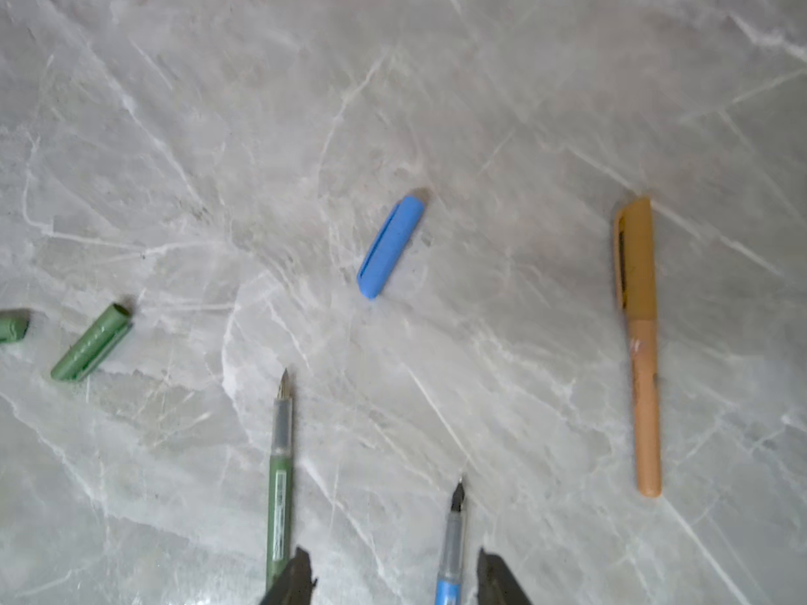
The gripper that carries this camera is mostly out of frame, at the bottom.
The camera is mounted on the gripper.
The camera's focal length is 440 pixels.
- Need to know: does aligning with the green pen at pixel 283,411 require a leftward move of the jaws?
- yep
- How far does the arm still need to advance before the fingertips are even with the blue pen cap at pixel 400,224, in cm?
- ~18 cm
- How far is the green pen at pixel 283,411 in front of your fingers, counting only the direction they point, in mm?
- ~140 mm
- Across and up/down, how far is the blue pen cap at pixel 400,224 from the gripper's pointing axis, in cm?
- 1 cm to the right, 3 cm up
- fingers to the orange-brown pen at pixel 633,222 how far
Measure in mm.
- ~205 mm
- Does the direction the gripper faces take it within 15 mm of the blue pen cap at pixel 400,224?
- nope
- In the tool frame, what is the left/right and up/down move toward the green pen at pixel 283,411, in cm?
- 6 cm to the left, 6 cm down
